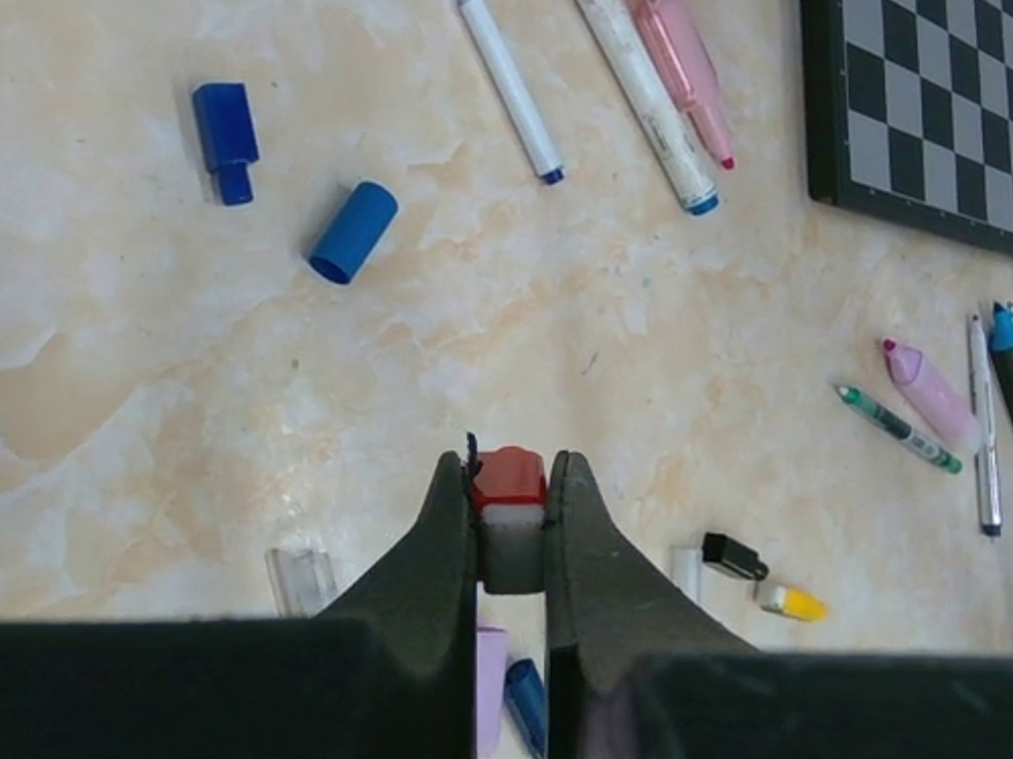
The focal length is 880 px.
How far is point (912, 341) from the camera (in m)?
0.489
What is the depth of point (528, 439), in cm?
31.9
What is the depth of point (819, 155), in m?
0.430
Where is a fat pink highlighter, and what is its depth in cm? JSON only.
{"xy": [668, 25], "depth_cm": 36.5}
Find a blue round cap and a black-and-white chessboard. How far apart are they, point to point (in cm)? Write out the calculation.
Blue round cap: pixel (352, 232), depth: about 26.7 cm
Black-and-white chessboard: pixel (947, 55), depth: about 49.7 cm
Difference in the image plane: about 32.4 cm
Depth difference = 49.7 - 26.7 = 23.0 cm
Distance = sqrt(difference in the image plane^2 + depth difference^2) = sqrt(32.4^2 + 23.0^2) = 39.7 cm
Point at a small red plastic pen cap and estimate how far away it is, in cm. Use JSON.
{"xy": [510, 473], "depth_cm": 13.1}
